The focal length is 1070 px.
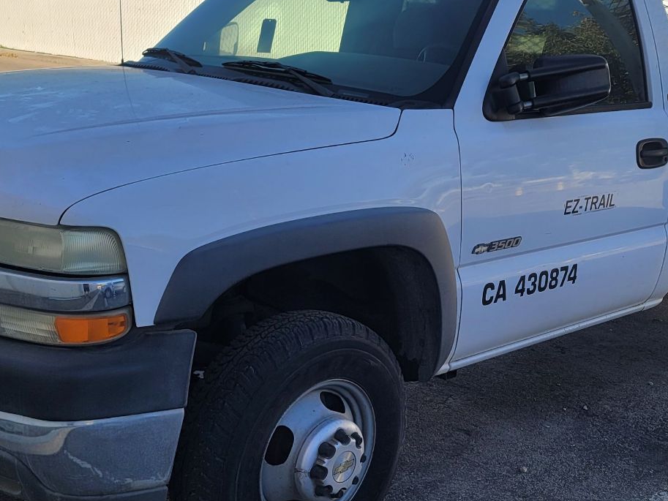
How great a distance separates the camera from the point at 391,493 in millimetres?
4215

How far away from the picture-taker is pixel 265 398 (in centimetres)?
320

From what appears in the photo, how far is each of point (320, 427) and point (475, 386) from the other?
215 centimetres

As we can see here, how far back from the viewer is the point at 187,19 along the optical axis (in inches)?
197

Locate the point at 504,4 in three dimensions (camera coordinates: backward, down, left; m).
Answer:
(-4.00, -0.93, -0.64)

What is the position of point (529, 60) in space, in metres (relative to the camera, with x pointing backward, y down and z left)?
(-4.08, -0.73, -0.75)

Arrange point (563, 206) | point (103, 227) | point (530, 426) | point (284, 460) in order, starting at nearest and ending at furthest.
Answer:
point (103, 227) < point (284, 460) < point (563, 206) < point (530, 426)

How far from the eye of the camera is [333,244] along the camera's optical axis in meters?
3.31

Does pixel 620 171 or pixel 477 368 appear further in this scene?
pixel 477 368

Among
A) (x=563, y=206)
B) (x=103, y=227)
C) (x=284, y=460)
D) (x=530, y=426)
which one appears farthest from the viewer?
(x=530, y=426)

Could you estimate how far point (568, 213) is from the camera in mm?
4184

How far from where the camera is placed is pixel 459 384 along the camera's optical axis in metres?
5.46

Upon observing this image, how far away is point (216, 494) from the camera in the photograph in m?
3.17

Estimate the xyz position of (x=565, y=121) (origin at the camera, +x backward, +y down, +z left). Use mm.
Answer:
(-4117, -505, -902)

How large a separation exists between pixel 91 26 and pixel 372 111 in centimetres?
2668

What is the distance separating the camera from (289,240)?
10.5ft

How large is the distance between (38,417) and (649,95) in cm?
297

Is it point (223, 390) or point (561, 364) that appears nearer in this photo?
point (223, 390)

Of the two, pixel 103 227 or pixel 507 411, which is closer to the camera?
pixel 103 227

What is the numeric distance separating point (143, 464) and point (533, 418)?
2.51m

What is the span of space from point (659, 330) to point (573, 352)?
789 mm

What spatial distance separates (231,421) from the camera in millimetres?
3160

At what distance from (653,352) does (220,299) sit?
3.45 meters
